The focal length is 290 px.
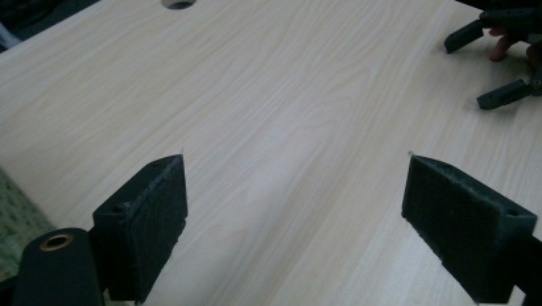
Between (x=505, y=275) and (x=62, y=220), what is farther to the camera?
(x=62, y=220)

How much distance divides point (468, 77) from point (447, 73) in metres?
0.025

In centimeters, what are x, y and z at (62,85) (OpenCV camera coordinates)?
(-23.0, -7.5, 31.3)

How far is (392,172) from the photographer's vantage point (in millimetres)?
269

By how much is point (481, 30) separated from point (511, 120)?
0.114 meters

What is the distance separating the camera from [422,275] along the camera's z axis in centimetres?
22.3

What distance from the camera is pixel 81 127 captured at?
0.285 meters

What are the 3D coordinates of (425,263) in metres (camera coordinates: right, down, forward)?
(0.124, 0.088, 0.228)

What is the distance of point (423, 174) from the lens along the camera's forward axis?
0.286 ft

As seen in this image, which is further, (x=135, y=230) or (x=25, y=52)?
(x=25, y=52)

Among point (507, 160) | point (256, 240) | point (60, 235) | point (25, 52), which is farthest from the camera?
point (25, 52)

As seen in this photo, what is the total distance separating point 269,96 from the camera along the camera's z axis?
0.313 metres

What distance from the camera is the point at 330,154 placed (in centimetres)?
27.7

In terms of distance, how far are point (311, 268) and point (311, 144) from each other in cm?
11.5

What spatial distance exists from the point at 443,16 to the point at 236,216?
1.313 ft

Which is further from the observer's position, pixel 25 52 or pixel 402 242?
pixel 25 52

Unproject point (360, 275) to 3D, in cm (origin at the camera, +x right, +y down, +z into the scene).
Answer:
(7.0, 9.5, 22.2)

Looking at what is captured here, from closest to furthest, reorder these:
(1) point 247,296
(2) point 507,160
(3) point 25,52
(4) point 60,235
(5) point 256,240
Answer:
(4) point 60,235 < (1) point 247,296 < (5) point 256,240 < (2) point 507,160 < (3) point 25,52

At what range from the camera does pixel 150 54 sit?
1.123 feet

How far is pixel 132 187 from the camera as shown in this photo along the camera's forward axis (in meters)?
0.074

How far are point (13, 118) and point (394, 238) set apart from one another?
38.4 centimetres

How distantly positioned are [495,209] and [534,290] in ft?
0.059

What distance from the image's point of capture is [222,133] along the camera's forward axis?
0.937ft
